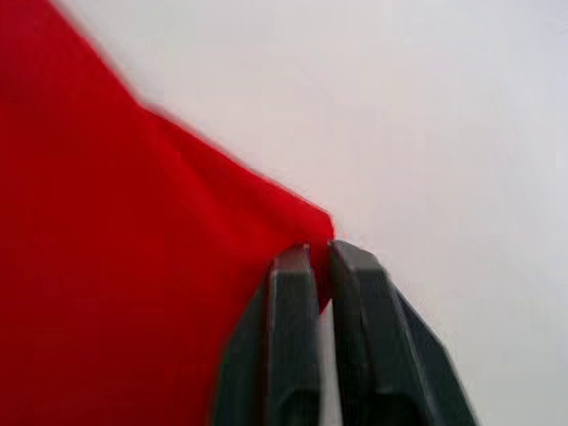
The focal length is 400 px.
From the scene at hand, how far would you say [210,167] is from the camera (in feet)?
0.345

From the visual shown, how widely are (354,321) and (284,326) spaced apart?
0.040ft

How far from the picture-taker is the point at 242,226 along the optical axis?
101 millimetres

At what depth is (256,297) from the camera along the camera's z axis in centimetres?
7.3

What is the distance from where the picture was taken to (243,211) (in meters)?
0.102

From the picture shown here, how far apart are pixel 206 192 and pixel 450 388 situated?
0.231 ft

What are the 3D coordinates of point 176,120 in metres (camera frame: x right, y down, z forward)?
(-0.029, -0.025, 0.109)

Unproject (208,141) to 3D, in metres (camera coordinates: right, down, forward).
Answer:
(-0.020, -0.019, 0.108)

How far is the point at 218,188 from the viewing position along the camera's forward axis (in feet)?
0.340

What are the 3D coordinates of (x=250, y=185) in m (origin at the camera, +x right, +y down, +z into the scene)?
(-0.009, -0.007, 0.105)

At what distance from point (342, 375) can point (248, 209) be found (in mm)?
47

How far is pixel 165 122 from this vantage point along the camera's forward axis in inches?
4.29

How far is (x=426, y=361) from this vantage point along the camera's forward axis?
0.062m

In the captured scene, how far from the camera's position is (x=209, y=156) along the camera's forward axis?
107mm

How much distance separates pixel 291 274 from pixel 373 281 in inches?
0.59

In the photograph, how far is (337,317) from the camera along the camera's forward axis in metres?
0.080

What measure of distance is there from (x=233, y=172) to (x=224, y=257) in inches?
0.91
